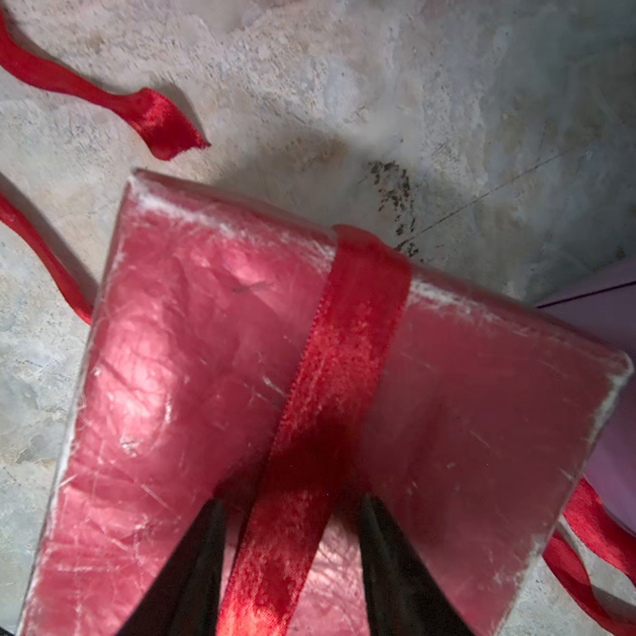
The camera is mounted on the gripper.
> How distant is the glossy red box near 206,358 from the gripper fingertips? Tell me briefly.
The glossy red box near 206,358 is located 4.6 centimeters from the end effector's fingertips.
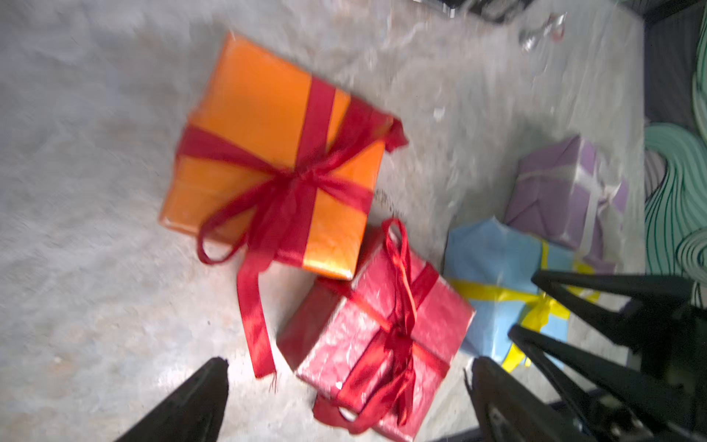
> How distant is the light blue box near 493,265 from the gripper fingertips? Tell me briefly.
The light blue box near 493,265 is located 22.5 centimeters from the end effector's fingertips.
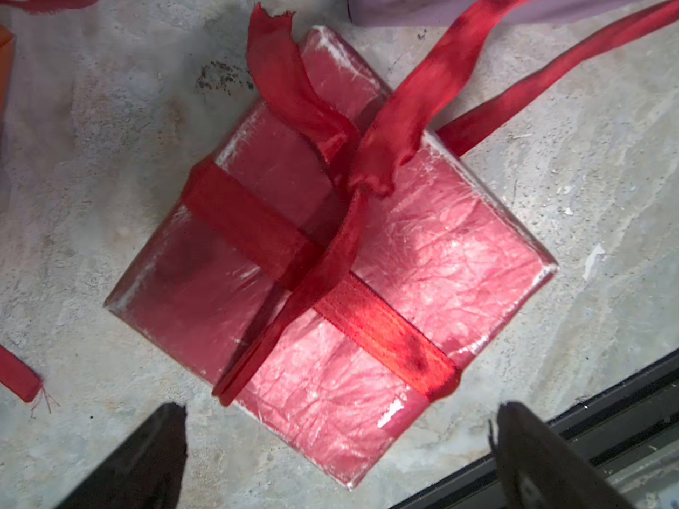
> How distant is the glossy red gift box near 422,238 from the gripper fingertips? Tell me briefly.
The glossy red gift box near 422,238 is located 7.1 centimeters from the end effector's fingertips.
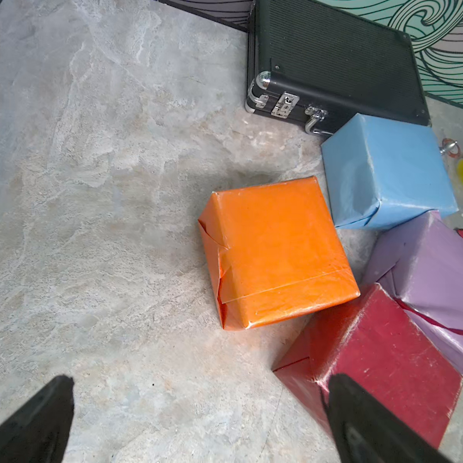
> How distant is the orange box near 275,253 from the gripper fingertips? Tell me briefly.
The orange box near 275,253 is located 18.6 centimeters from the end effector's fingertips.
